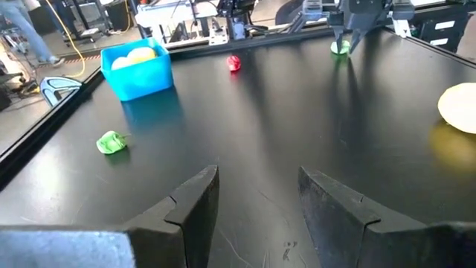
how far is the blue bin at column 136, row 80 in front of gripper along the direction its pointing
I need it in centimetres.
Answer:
34.9 cm
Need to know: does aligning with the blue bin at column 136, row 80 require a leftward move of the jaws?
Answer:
yes
